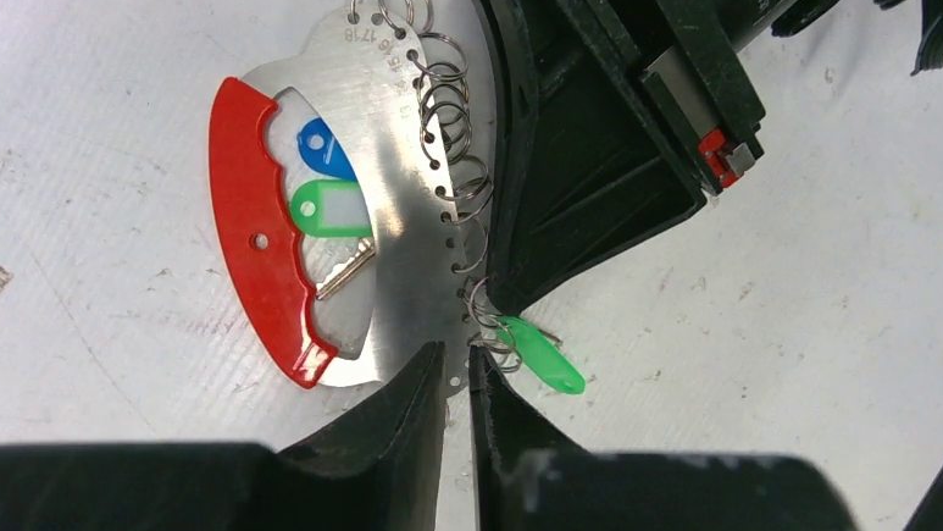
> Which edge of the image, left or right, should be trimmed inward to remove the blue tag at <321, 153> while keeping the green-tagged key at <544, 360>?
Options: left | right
left
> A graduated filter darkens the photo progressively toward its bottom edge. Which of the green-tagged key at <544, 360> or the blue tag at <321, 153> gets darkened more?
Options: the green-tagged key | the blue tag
the green-tagged key
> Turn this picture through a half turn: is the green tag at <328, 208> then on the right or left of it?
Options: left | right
right
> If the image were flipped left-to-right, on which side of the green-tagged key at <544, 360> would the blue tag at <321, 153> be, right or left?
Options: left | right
right
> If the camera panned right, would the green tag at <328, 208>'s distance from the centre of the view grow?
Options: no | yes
yes
